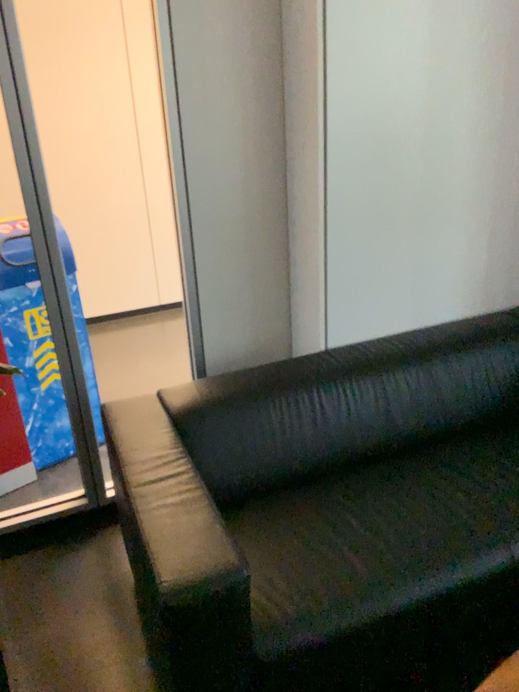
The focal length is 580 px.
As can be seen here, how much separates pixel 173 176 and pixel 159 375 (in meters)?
1.75

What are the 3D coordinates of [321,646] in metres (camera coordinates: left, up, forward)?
(-0.14, -0.70, 1.32)

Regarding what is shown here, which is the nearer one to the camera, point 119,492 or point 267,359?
point 119,492

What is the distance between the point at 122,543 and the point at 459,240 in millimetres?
1609

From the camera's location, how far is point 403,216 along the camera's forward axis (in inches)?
79.8

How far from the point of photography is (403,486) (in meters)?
1.75

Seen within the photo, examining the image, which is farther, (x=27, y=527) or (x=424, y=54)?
(x=27, y=527)

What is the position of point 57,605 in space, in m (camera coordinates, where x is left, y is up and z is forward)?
(0.66, -0.88, 1.90)

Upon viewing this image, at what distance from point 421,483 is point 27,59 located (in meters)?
3.35

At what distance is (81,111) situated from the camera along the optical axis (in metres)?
3.74

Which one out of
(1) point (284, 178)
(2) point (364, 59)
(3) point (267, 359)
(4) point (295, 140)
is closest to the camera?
(2) point (364, 59)

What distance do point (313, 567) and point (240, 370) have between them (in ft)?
3.01

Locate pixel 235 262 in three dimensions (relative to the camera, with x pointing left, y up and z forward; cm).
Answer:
(8, 28, 212)

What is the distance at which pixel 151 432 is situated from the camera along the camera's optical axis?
1631mm

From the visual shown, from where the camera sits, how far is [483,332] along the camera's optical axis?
2.23m

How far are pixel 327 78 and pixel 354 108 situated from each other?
5.1 inches

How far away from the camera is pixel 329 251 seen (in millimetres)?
1975

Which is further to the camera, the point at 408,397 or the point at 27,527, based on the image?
the point at 27,527

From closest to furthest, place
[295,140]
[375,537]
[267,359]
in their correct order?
[375,537]
[295,140]
[267,359]

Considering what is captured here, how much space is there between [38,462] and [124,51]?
2.66m

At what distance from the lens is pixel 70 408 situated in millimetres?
2018

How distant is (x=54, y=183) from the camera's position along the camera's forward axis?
3.83 meters

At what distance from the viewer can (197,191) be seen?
1.97m
